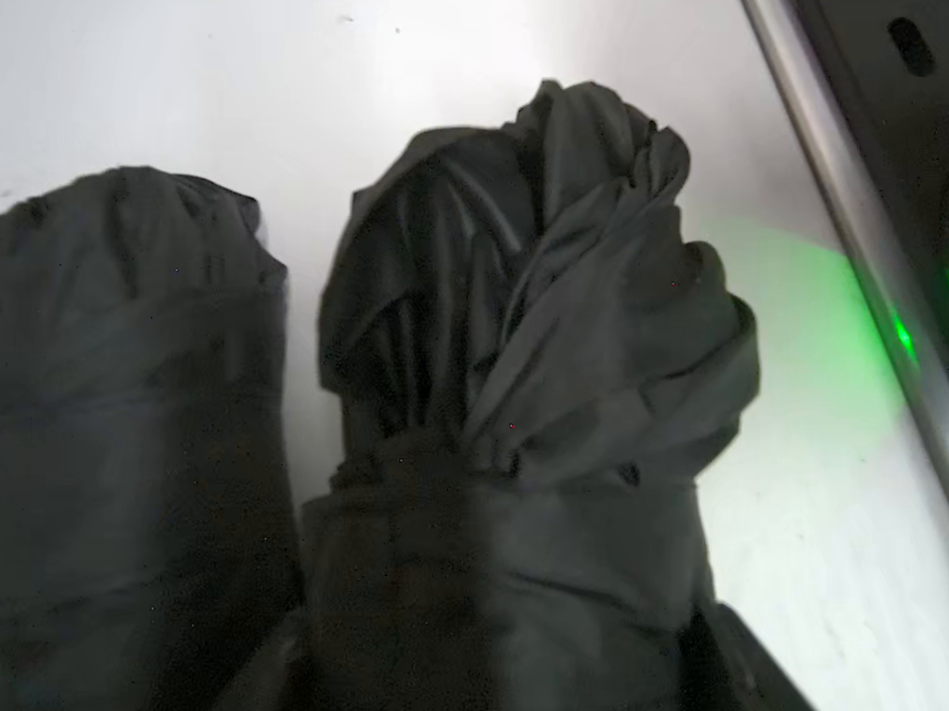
Expressed in the hand's own frame, the displacement to the slim black umbrella seen at column 537, row 348 is 0.3 cm to the right, 4.2 cm up and 1.0 cm forward.
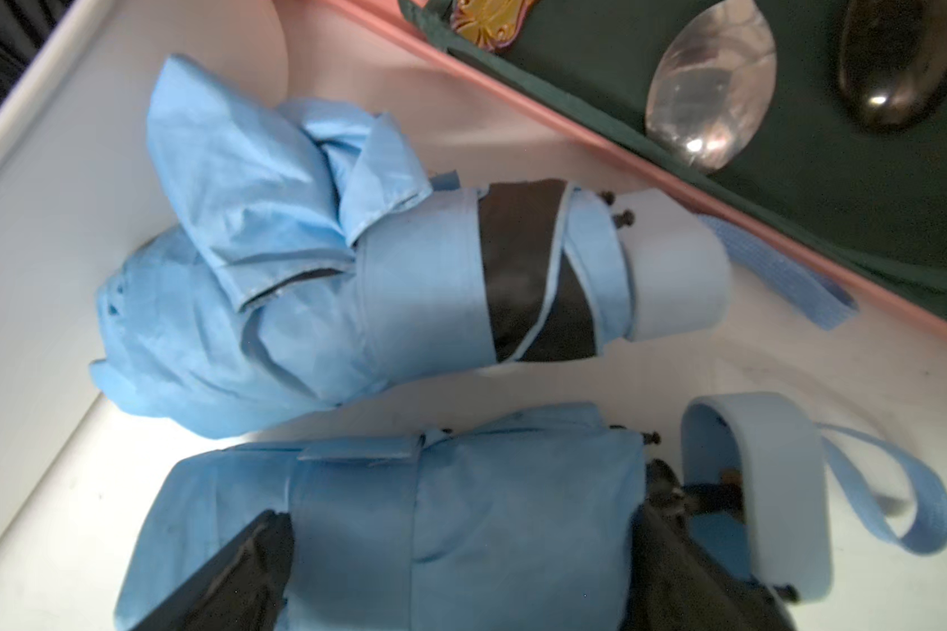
Expressed in the hand's own frame, the displacement to the dark green cloth seen at column 887, row 199 is 14.1 cm to the right, 6.4 cm up and 6.6 cm forward.
